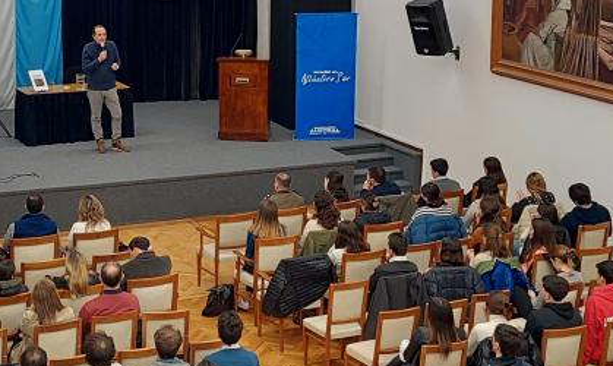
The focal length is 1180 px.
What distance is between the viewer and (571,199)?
36.9 ft

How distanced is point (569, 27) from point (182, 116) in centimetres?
682

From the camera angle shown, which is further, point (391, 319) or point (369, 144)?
point (369, 144)

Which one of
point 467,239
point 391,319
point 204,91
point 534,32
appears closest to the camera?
point 391,319

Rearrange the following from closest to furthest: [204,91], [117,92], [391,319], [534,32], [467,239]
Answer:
[391,319] < [467,239] < [534,32] < [117,92] < [204,91]

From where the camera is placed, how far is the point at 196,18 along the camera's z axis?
18427 mm

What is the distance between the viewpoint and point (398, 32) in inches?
589

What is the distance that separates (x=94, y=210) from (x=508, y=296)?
12.7ft

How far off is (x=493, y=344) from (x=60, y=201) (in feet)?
21.7

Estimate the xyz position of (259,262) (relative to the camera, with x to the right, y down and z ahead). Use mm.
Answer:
(-398, 677, 10052)

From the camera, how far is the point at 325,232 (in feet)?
32.9

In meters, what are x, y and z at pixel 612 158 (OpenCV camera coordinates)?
(2.98, -0.24, 11.66)

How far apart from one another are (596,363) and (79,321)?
3590 millimetres

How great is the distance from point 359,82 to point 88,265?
7.12 metres

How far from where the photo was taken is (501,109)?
522 inches

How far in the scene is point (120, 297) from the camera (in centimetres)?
813

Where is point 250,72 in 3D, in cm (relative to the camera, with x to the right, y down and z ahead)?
(-72, -143, 1524)

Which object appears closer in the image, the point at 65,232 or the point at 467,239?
the point at 467,239

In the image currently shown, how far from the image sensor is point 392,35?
15.1 metres

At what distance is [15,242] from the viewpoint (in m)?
9.78

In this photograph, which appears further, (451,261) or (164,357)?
(451,261)

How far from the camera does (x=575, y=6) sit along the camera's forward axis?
1194 cm

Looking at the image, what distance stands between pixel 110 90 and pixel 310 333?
580 cm
